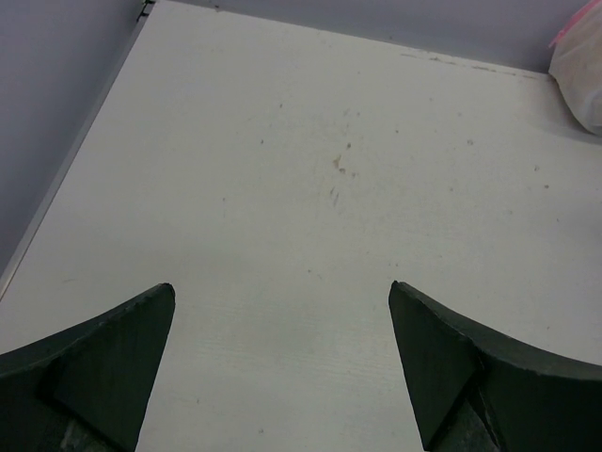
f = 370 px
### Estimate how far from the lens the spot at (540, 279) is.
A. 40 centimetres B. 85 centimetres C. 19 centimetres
A.

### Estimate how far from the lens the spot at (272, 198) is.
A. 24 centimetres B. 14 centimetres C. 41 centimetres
C.

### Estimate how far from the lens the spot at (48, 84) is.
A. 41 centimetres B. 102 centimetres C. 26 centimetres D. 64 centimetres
A.

